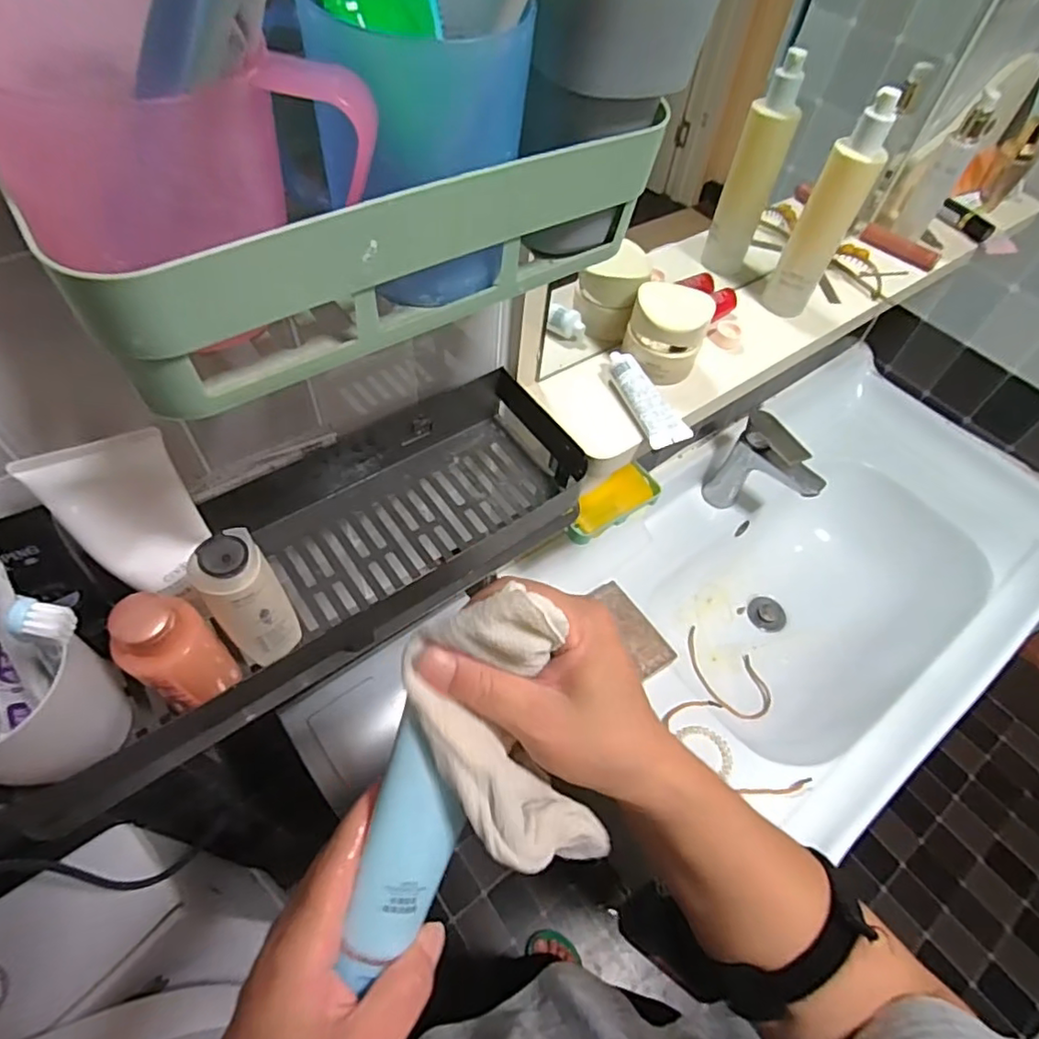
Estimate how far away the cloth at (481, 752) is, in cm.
25.8
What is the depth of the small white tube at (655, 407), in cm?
48.3
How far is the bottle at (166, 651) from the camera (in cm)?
32.4
